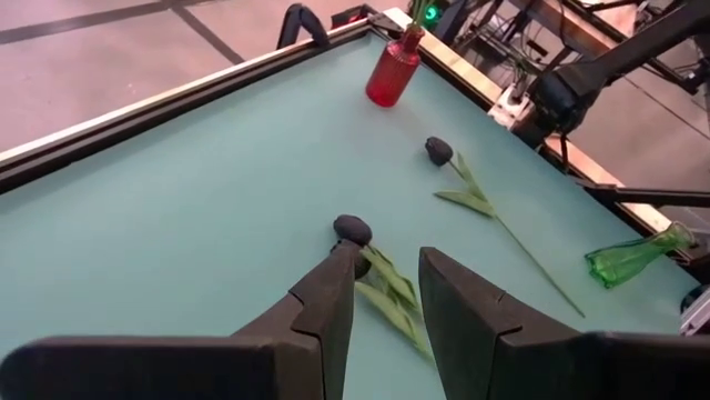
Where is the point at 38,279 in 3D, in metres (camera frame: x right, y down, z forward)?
(-0.264, 0.063, 0.294)

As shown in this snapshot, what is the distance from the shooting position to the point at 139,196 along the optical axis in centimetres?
36.4

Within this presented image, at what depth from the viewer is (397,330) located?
1.254 ft

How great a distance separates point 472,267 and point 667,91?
195.69 inches

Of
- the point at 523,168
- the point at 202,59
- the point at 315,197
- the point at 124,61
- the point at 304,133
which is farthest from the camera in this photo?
the point at 202,59

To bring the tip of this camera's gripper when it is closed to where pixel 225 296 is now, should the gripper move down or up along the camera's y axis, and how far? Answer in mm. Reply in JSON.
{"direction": "down", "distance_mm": 69}

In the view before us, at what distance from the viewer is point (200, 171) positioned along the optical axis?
405 millimetres

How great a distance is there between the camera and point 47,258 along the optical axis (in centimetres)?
30.4

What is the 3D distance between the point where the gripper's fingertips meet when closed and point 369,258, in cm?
27.8

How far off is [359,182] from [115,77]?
155.6 cm

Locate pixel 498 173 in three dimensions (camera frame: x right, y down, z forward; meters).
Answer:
(0.237, -0.049, 0.601)

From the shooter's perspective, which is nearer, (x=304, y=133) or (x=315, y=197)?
(x=315, y=197)

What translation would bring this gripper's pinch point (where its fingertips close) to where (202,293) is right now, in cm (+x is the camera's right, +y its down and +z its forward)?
(-15.4, 6.5, 22.4)

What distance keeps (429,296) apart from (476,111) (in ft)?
2.14

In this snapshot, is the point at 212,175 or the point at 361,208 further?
the point at 361,208

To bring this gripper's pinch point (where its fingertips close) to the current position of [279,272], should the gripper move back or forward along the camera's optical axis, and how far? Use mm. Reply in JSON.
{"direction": "forward", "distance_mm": 262}

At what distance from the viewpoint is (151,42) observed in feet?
5.60

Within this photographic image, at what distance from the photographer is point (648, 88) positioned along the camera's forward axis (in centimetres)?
379.7

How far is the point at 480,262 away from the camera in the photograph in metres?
0.48

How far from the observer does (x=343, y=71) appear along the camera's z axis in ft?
1.99

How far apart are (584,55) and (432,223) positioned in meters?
1.35

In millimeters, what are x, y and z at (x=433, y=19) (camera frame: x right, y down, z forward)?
(440, -1062, 2071)

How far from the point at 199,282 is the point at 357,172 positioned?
244 mm

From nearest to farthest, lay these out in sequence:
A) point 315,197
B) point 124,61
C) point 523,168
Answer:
point 315,197
point 523,168
point 124,61

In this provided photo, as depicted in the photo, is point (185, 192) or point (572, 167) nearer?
point (185, 192)

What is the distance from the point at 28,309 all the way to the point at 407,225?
38.1 centimetres

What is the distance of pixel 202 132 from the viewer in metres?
0.43
